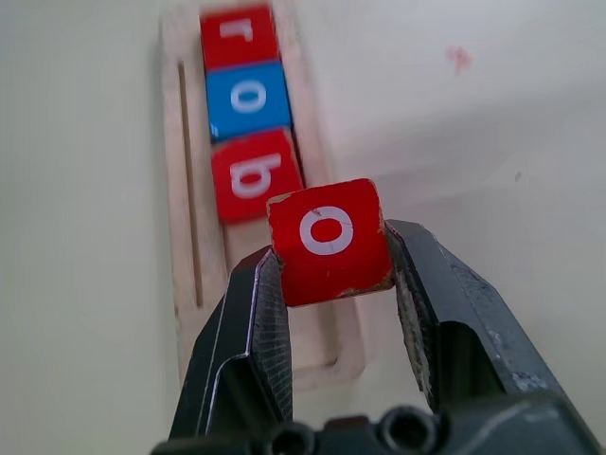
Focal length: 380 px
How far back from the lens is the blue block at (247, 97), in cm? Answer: Around 13.7 cm.
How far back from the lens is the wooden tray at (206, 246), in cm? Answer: Around 12.3 cm.
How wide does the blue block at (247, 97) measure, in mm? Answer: Around 29 mm.
